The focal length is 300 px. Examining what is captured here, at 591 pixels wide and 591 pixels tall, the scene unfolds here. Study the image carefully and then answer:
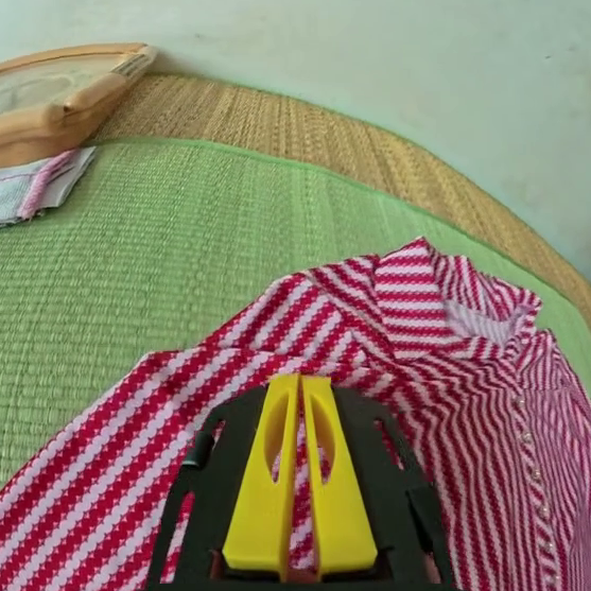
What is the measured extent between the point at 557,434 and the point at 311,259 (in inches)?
23.14

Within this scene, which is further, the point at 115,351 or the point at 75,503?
the point at 115,351

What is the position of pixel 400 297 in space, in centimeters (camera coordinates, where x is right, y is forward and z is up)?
(14.4, 40.3, 0.2)

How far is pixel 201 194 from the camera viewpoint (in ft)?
1.350

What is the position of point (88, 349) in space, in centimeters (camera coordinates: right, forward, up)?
(-19.6, 24.1, -3.8)

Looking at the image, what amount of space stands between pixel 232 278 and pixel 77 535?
0.981 feet

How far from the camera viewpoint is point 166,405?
0.763 feet

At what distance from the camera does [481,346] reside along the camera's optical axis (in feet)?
1.422

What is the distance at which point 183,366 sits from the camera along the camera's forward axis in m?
0.258

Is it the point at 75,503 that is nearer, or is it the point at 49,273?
the point at 75,503

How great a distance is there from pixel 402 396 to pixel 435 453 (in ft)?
0.280

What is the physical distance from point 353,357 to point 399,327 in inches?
3.68

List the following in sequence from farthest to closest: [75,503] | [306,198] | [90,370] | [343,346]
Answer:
[306,198]
[343,346]
[90,370]
[75,503]

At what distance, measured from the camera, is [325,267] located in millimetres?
390

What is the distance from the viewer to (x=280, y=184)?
1.597 ft

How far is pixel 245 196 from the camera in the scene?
1.442ft

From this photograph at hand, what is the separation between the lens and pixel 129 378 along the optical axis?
235 mm

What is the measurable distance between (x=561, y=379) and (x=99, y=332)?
2.810ft

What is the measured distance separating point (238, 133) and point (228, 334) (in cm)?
44.9

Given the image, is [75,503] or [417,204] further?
[417,204]

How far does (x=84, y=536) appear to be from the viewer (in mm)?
145

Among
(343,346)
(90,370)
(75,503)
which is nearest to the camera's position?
(75,503)

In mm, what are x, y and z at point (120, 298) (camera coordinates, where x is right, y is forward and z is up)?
(-179, 283, 7)
